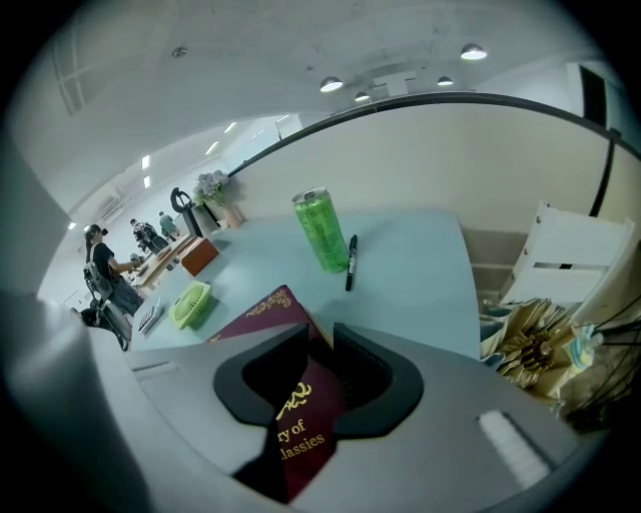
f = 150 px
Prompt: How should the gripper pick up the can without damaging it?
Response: Close gently around the middle of its side and keep it upright, since thin can walls dent easily and it may be full.

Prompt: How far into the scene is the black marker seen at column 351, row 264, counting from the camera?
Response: 27 cm or so.

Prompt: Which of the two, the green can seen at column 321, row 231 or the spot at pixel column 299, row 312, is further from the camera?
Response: The green can seen at column 321, row 231, by depth.

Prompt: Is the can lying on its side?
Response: No, it's standing upright.

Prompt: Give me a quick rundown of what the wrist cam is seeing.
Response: The gripper is over a light blue table, with a maroon book with gold lettering between its jaws. Also on the table are a green can, a black pen or marker, a small green basket, a reddish-brown box and some flowers. A white chair is off to the right, and people are standing at another table in the background on the left.

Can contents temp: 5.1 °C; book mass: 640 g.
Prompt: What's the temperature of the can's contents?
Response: The can's contents are at 5.1 °C.

